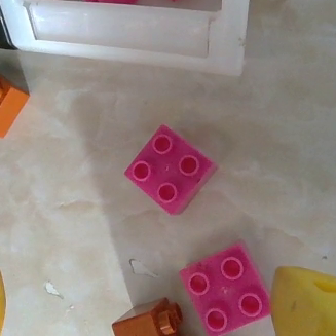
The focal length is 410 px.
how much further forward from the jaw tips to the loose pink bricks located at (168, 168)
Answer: about 97 mm
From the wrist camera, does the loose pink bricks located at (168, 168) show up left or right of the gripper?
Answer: right
